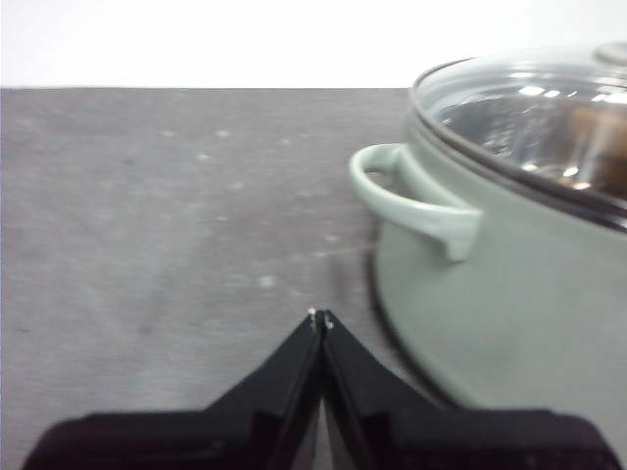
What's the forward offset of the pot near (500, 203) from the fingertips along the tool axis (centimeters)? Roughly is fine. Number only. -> 5
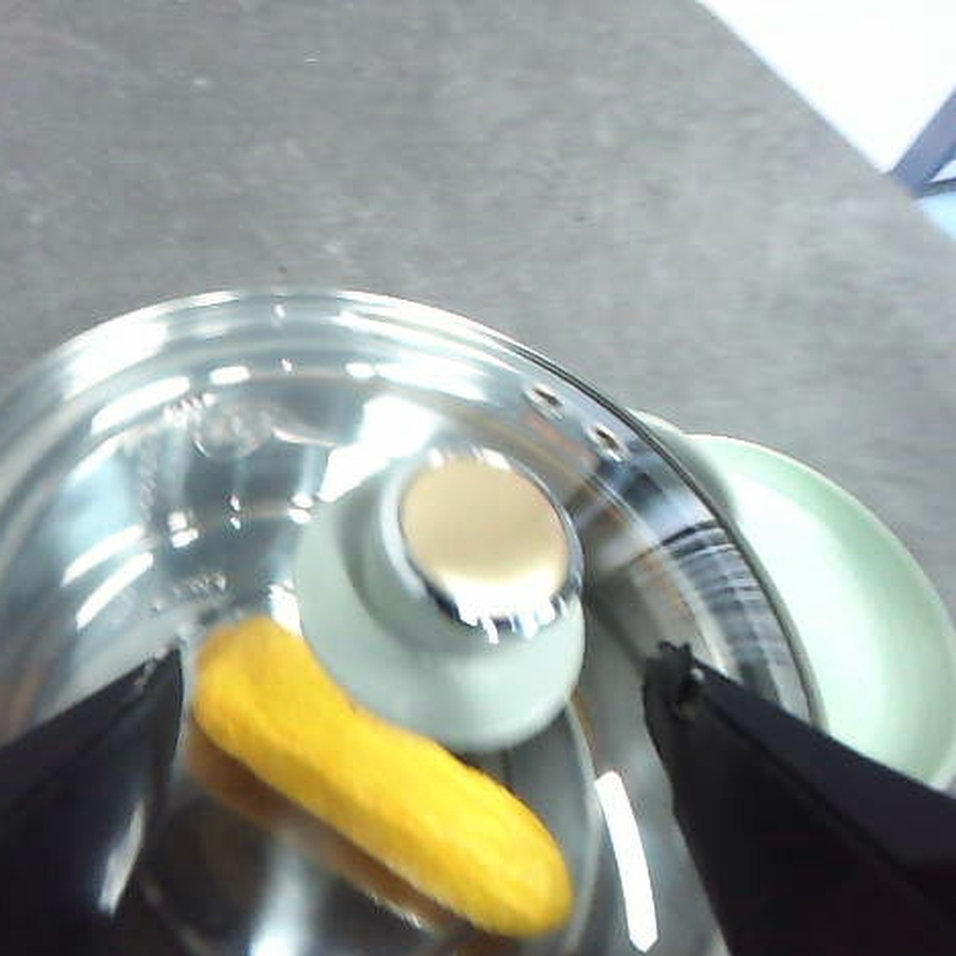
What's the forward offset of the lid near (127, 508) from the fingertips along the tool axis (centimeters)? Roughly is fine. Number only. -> 14
